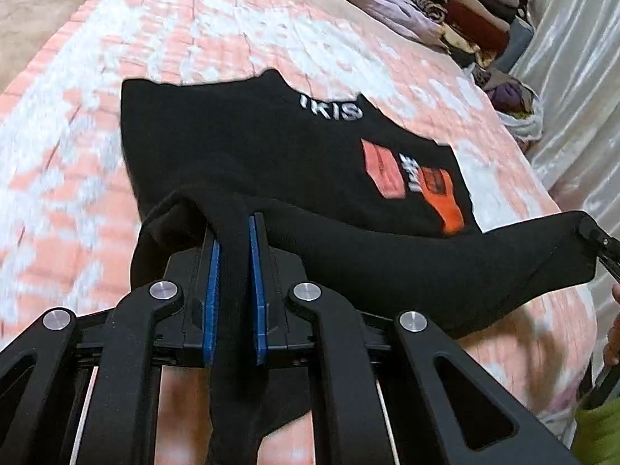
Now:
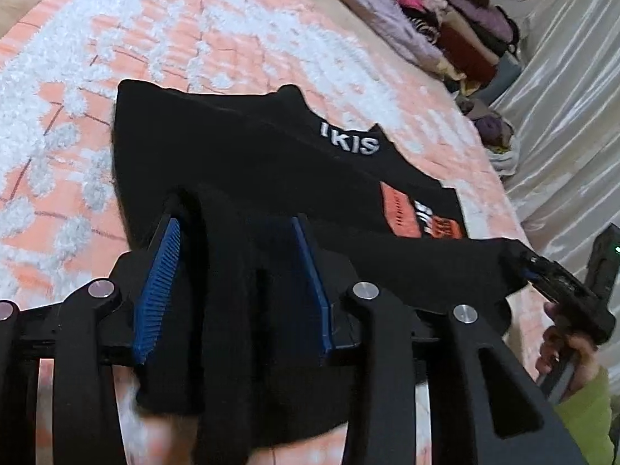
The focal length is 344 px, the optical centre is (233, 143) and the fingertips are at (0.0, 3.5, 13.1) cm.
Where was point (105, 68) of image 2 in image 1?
[113, 74]
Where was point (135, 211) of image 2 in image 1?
[138, 172]
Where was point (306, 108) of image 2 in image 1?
[285, 86]
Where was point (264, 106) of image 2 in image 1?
[246, 88]
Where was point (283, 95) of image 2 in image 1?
[264, 78]
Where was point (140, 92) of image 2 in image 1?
[137, 88]
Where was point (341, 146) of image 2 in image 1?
[321, 115]
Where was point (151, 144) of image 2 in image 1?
[147, 122]
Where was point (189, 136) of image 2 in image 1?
[176, 114]
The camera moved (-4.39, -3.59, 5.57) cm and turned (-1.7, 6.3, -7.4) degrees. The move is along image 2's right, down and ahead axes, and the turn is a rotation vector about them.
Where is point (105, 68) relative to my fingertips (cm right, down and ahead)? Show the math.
Same point in image 1: (113, 74)
Lens distortion: small
With the camera's turn undone = (113, 74) rotated by (1.7, -6.3, 7.4) degrees = (79, 42)
Disparity in x = 79 - 105 = -26 px
Pixels from centre = 79 - 233 = -154 px
Depth = (focal length · move right - pixels from centre · move ahead) / disparity = (344 · (-4.39) - (-154) · 5.57) / (-26) = (-1510.16 - (-857.78)) / (-26) = -652.38 / (-26) = 25.1 cm
Right of the camera ≈ -10.0 cm
Down from the camera ≈ -5.9 cm
From the fingertips = (right, down, depth) - fingertips = (-10.0, -5.9, 25.1) - (0.0, 3.5, 13.1) = (-10.0, -9.4, 12.0) cm
Is that point where the fingertips would close? no
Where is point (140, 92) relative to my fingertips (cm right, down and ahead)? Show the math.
Same point in image 1: (137, 88)
Lens distortion: too large to triangulate
Depth ≈ 21.0 cm
Right of the camera ≈ -5.8 cm
Down from the camera ≈ -3.2 cm
From the fingertips = (right, down, depth) - fingertips = (-5.8, -3.2, 21.0) - (0.0, 3.5, 13.1) = (-5.8, -6.7, 7.9) cm
Is that point where the fingertips would close? no
